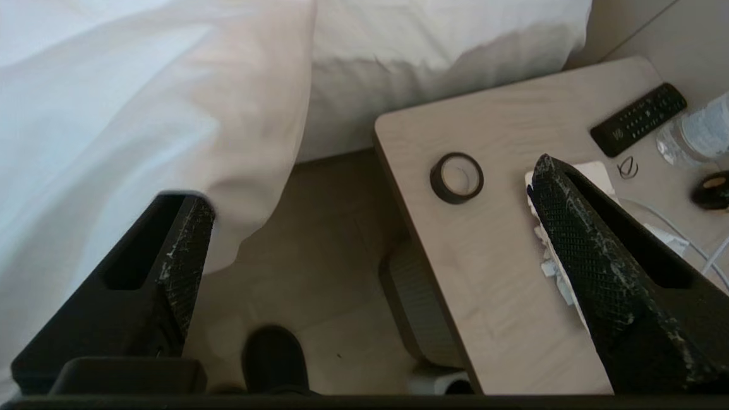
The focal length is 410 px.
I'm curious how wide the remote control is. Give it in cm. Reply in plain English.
Width-wise, the remote control comes in at 4.5cm.
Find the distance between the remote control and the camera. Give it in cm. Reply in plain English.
The range from the camera to the remote control is 54.1cm.
